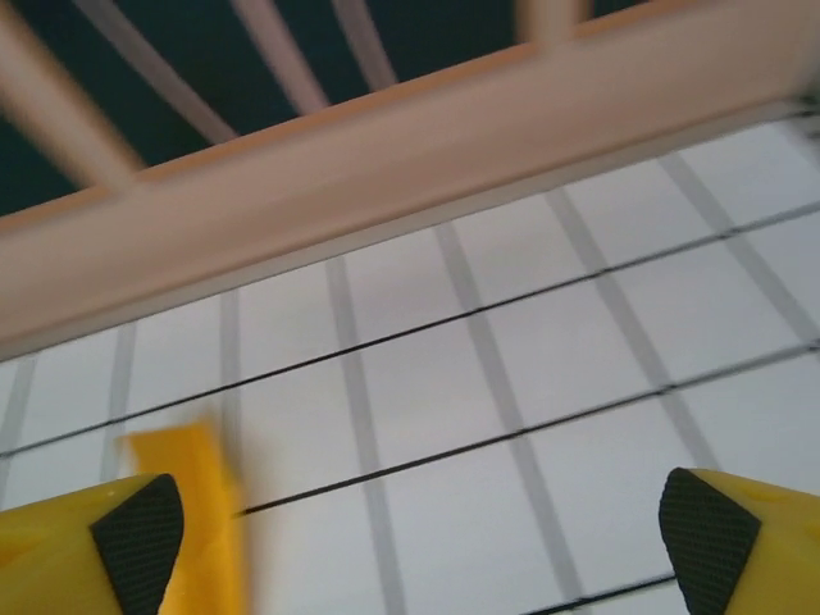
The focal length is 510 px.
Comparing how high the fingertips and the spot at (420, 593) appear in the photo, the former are higher.
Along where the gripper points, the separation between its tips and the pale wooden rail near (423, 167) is 38 cm.
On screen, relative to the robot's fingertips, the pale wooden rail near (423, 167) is higher.
